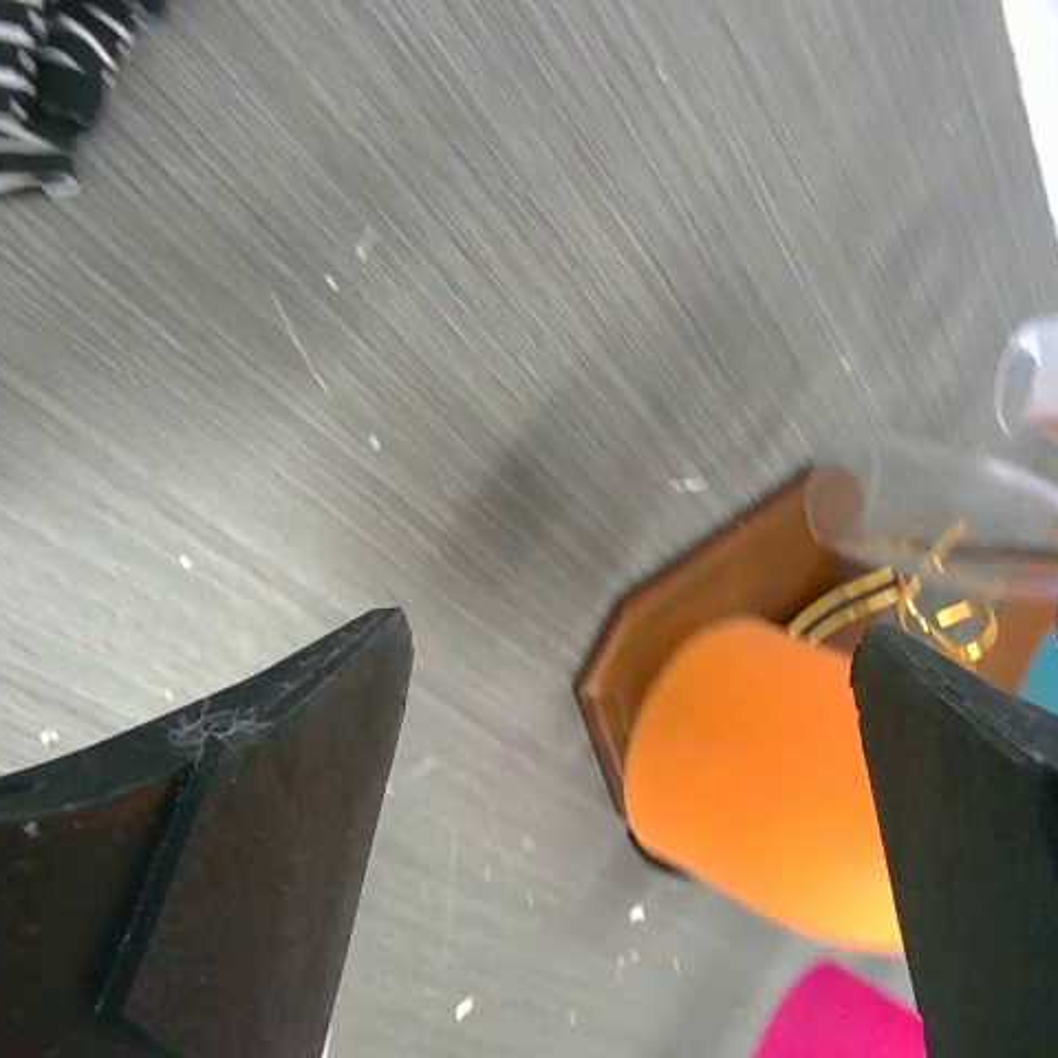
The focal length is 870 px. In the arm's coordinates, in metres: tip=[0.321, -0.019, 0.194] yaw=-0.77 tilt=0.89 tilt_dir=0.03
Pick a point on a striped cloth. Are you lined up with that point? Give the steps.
Striped cloth: pixel (27, 67)
Where the gripper would land, going straight down: (267, 458)
Error right in the picture ~ -0.052 m
Error up in the picture ~ 0.105 m
Picture right, in the arm's axes = (cos(yaw), sin(yaw)) = (cos(-0.77), sin(-0.77)) = (0.718, -0.696)
Picture up, in the arm's axes = (-sin(yaw), cos(yaw)) = (0.696, 0.718)
Move = error right * picture right + error up * picture up = -0.052 * (0.718, -0.696) + 0.105 * (0.696, 0.718) = (0.036, 0.112) m
Goal = tip + move = (0.321, -0.019) + (0.036, 0.112) = (0.357, 0.093) m
Distance to move = sqrt(0.036**2 + 0.112**2) = 0.118 m
Lined up (within 0.02 m)? 0.118 >= 0.02, so no
